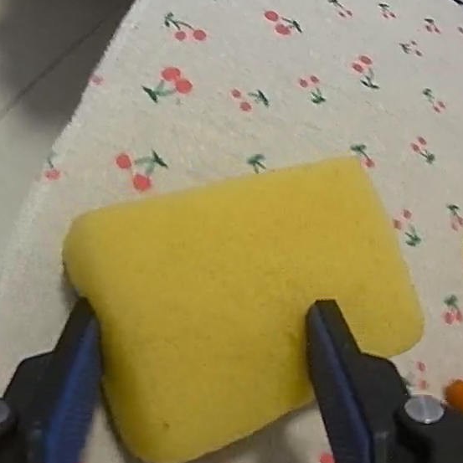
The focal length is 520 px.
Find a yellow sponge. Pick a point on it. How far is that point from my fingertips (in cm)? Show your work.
Where the fingertips would meet: at (204, 320), depth ~ 13.1 cm
Yellow sponge: at (200, 284), depth ~ 11.5 cm
Forward = object depth - fingertip depth = 11.5 - 13.1 = -1.6 cm
Right of the fingertips ~ -0.1 cm
Down from the fingertips ~ -1.3 cm
Distance = sqrt(forward**2 + right**2 + down**2) = sqrt((-1.6)**2 + (-0.1)**2 + (-1.3)**2) = 2.1 cm
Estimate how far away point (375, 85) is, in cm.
21.2
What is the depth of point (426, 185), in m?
0.20
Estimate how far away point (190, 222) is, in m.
0.12
